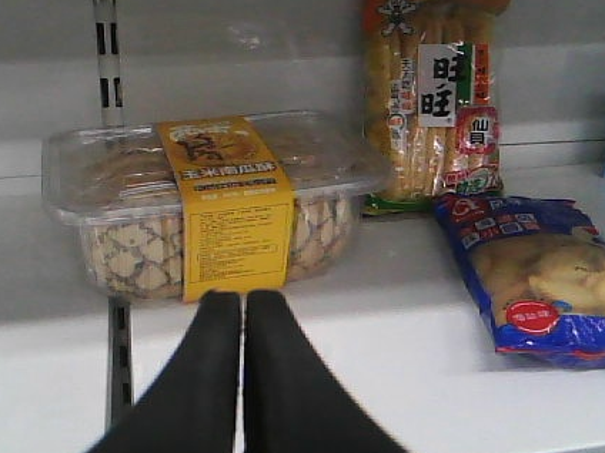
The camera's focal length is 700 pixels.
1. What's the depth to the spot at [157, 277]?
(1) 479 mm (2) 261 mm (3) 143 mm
1
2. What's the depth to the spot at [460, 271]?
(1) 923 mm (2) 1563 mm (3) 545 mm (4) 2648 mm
3
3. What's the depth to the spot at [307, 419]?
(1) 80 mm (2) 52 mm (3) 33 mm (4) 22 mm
1
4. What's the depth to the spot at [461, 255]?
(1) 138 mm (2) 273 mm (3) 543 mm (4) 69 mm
3
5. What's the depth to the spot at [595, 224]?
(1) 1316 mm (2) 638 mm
2
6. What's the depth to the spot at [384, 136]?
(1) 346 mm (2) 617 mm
2
